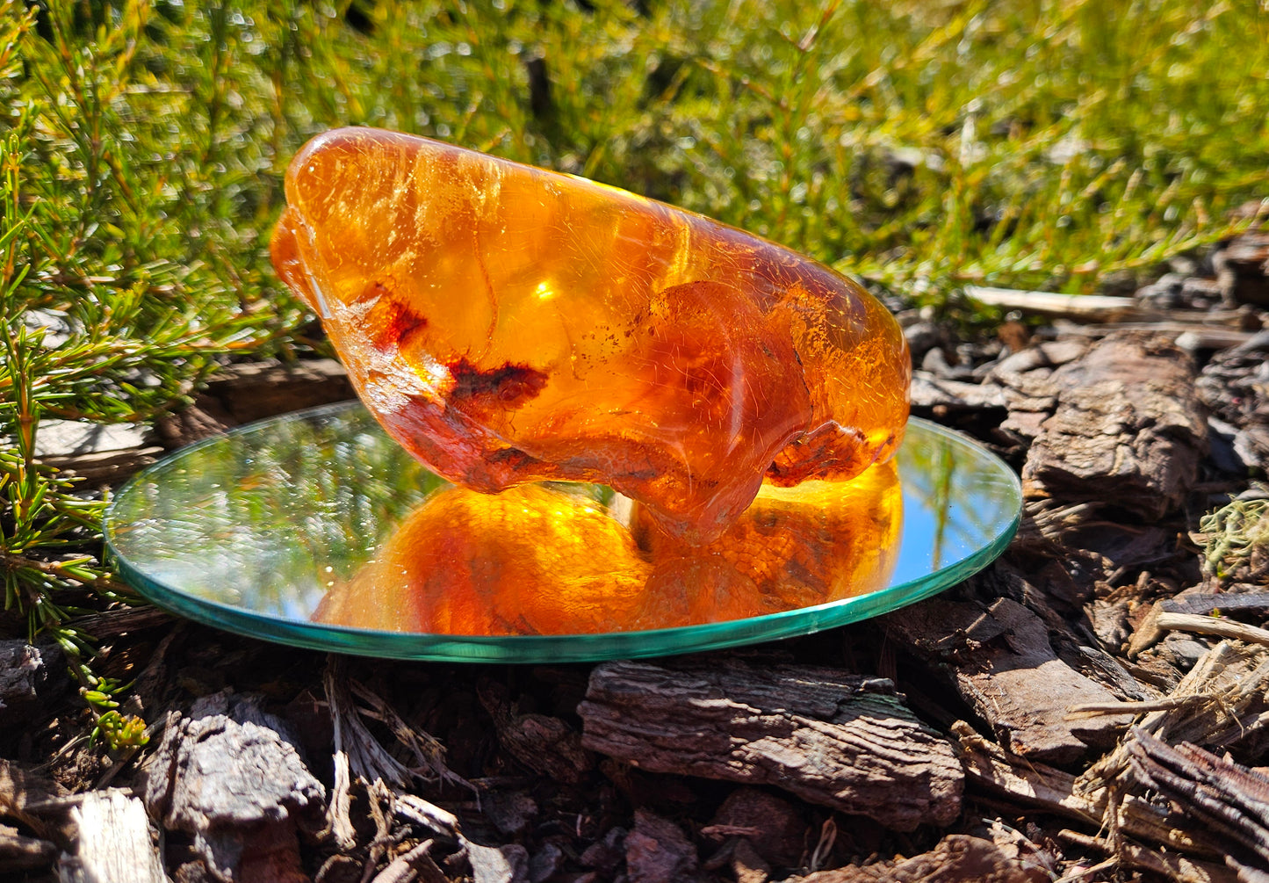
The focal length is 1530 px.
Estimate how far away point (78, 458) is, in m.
0.276
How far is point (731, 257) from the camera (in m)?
0.243
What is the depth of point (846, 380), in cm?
25.4
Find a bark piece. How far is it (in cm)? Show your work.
Location: (779, 736)
Endpoints: (589, 694), (962, 774)
Size in the image = √((962 - 589)² + (774 - 694)²) = 381 px
Real size ≈ 5.4 cm
Distance = focal length · real size / size in the image = 1530 · 5.4 / 381 = 21.7 cm
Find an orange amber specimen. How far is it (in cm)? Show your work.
Location: (582, 331)
Endpoints: (278, 230), (897, 433)
Size in the image = √((897 - 278)² + (433 - 230)²) = 651 px
Real size ≈ 10.2 cm
Distance = focal length · real size / size in the image = 1530 · 10.2 / 651 = 24.0 cm
